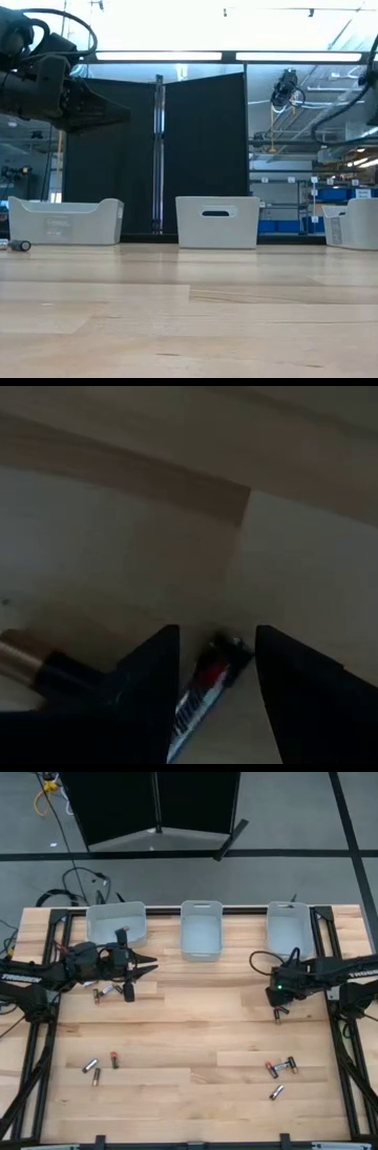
### What's the distance from my viewpoint to the red-black battery at (203, 685)?
About 11.5 cm from the camera.

### depth of pixel (190, 704)
Around 11.5 cm.

### Pixel (268, 518) — depth?
That's 11.1 cm.

### Which is farther out, pixel (204, 743) or pixel (155, 641)?
Probably pixel (204, 743).

### what depth is pixel (9, 614) at
It's 11.3 cm away.

### How far does the camera sit from pixel (337, 511)?
About 11.0 cm from the camera.

